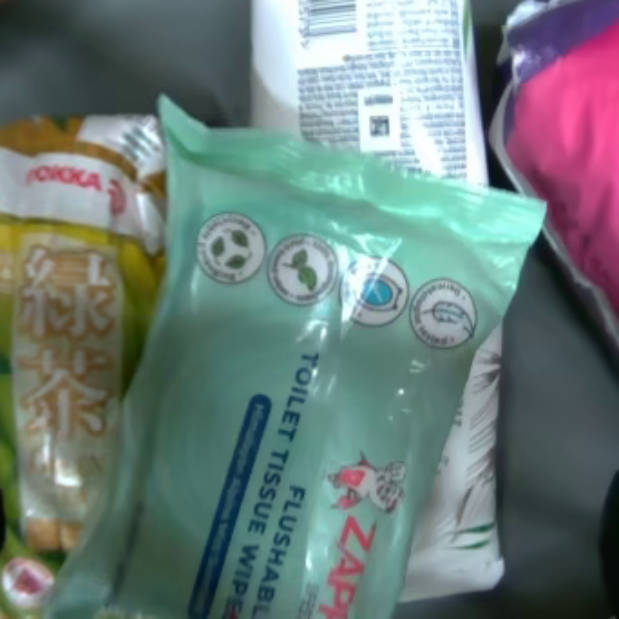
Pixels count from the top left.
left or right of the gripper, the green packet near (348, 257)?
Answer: Right
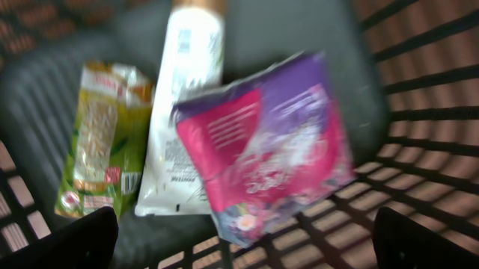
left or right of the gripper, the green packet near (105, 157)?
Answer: Left
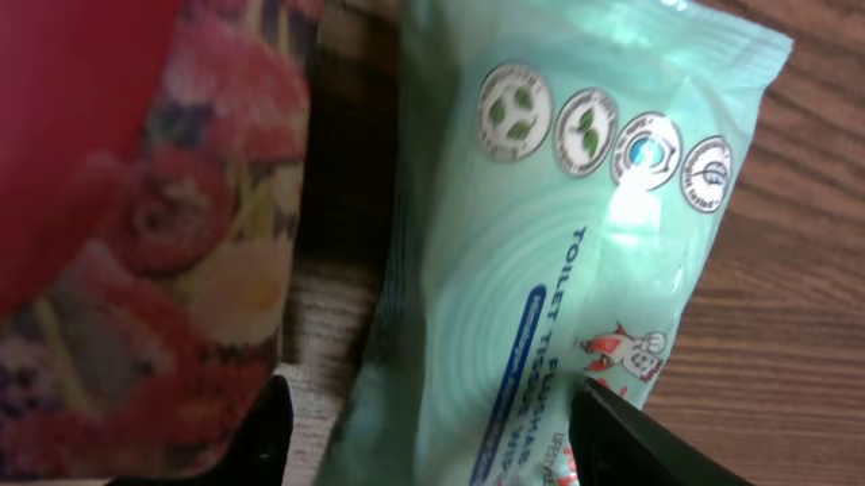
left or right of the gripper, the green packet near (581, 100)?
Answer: Right
